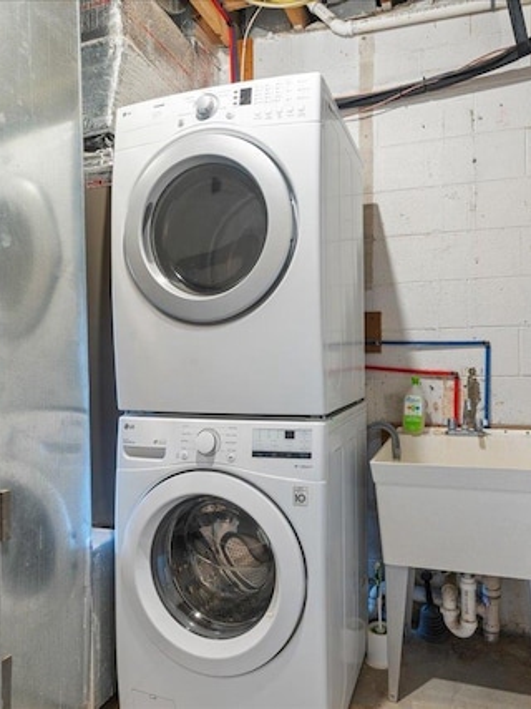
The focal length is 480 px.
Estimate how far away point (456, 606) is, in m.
1.752
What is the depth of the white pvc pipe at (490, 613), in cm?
182.4
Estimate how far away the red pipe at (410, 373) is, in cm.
198.7
